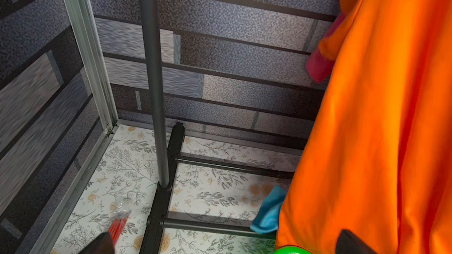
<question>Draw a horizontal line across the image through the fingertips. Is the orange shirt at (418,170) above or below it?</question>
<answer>Above.</answer>
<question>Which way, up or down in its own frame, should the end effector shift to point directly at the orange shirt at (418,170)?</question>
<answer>Down.</answer>
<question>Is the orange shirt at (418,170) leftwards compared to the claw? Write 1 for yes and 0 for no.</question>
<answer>0</answer>
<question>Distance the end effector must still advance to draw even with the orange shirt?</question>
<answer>About 15.3 cm.</answer>
